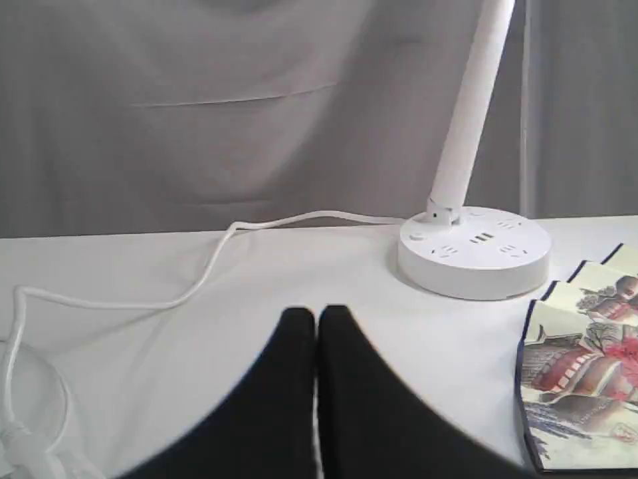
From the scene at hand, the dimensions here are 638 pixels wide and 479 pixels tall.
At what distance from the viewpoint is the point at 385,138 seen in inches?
60.13

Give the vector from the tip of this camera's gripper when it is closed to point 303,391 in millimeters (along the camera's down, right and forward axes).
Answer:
(-1, -2, -38)

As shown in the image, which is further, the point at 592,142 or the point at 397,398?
the point at 592,142

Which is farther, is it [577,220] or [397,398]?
[577,220]

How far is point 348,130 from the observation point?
152.6 cm

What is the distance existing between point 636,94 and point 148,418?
52.64 inches

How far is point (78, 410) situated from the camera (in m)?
0.443

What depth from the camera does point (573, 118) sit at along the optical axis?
1.388 metres

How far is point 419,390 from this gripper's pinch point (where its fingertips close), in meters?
0.344

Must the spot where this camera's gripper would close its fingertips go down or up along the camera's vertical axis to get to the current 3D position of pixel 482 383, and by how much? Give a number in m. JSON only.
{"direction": "down", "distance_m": 0.083}

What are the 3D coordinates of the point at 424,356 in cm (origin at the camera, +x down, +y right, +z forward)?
(9.3, 8.3, 48.4)

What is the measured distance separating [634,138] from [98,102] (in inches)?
51.58

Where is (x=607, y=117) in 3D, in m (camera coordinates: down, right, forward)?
(-0.281, 0.663, 1.386)

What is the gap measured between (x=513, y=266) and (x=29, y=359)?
1.393 ft

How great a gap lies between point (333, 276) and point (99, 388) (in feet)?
0.810

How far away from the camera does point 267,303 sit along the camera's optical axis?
1.864 ft

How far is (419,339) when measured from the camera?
1.659ft

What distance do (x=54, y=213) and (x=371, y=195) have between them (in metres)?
0.872

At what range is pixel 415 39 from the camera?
143.5 centimetres

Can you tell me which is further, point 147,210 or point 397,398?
point 147,210

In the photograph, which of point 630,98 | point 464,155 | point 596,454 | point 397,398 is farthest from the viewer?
point 630,98

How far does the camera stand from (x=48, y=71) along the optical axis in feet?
4.891

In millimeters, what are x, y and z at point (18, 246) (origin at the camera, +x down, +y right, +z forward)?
(8, -355, 709)

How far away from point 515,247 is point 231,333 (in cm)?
28.1

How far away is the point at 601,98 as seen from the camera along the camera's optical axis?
1371mm

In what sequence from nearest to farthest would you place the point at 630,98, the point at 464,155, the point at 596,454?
the point at 596,454, the point at 464,155, the point at 630,98

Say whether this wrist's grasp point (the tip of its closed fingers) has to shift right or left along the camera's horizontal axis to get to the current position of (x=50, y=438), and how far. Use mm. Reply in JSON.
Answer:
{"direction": "left", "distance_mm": 183}
